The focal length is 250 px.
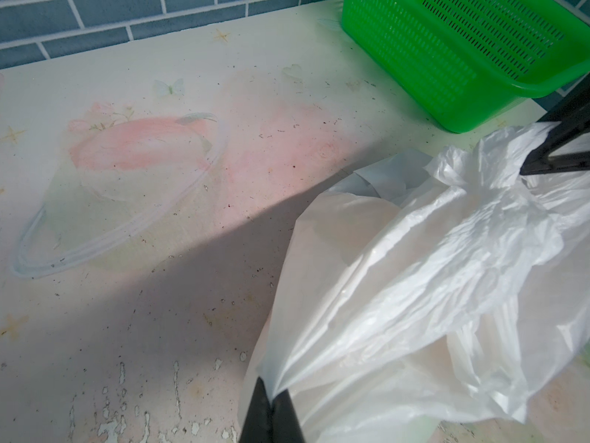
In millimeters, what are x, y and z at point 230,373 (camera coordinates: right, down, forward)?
(-60, 131, 215)

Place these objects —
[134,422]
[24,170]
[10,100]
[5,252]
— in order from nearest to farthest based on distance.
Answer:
[134,422] < [5,252] < [24,170] < [10,100]

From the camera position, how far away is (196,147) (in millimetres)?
316

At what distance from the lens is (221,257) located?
0.259m

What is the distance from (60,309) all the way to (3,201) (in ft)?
0.452

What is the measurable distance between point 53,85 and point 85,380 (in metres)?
0.355

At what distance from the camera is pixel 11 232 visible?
224 millimetres

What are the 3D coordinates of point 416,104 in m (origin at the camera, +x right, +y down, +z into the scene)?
(0.195, -0.176, 0.446)

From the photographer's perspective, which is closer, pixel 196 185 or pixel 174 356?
pixel 174 356

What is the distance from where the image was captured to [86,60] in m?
0.345

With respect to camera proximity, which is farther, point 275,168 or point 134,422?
point 275,168

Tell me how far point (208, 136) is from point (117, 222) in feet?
0.494

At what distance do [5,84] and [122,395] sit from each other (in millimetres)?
399

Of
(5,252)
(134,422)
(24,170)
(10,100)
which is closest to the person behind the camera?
(134,422)

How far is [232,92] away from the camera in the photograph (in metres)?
0.373

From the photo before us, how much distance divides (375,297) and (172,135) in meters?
0.326

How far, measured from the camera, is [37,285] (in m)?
0.209

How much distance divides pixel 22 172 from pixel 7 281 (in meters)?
0.121

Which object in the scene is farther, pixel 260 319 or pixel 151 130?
pixel 151 130

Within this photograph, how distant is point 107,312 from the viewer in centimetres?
21.3

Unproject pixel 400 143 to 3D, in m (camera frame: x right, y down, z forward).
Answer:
(0.152, -0.104, 0.395)

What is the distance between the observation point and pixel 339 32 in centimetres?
50.0

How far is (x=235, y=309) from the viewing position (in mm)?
239
